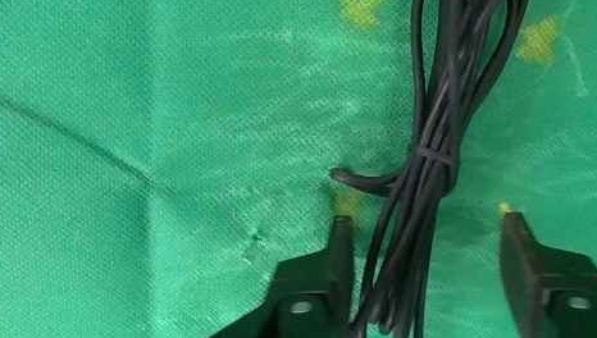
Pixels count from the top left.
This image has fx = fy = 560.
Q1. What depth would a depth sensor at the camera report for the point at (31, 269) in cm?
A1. roughly 16.2 centimetres

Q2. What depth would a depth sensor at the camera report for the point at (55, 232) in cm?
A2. roughly 16.0 centimetres

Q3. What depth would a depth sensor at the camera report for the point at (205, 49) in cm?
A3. roughly 14.7 centimetres

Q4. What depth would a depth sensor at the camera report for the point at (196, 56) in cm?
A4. roughly 14.8 centimetres

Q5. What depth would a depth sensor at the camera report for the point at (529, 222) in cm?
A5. roughly 14.8 centimetres

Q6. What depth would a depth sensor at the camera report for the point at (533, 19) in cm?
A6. roughly 13.9 centimetres

